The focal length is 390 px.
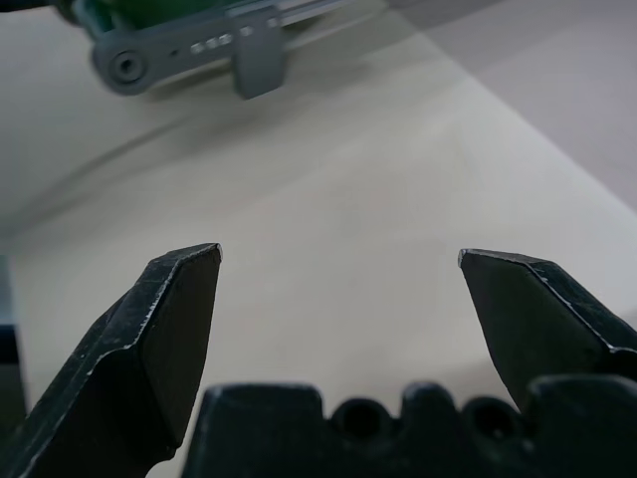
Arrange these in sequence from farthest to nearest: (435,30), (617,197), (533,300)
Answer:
1. (435,30)
2. (617,197)
3. (533,300)

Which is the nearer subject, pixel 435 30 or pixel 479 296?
pixel 479 296

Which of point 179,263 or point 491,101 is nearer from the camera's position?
point 179,263

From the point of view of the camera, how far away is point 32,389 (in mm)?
167

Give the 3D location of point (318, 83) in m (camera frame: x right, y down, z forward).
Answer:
(0.005, -0.118, 0.299)

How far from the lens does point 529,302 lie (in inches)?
2.92

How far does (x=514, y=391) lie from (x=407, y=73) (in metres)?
0.29

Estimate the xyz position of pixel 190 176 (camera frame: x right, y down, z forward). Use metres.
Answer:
(-0.075, -0.037, 0.242)

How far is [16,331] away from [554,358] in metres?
0.21

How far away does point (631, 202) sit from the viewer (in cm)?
24.2

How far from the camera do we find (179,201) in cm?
23.0

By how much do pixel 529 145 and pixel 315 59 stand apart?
174 millimetres

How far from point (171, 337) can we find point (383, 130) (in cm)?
23.6

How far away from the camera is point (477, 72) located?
1.043 ft

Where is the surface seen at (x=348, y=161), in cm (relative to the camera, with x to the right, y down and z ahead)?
(2.3, -4.9, 25.4)

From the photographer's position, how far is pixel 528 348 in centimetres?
7.5

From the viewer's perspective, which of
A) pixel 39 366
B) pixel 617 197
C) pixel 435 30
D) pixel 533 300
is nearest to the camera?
pixel 533 300

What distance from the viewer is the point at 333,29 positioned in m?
0.34

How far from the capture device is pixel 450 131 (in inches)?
10.77

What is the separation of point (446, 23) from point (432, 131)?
0.508 ft

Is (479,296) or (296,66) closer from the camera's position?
(479,296)

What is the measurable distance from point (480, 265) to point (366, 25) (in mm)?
319

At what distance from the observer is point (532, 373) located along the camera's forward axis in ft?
0.24
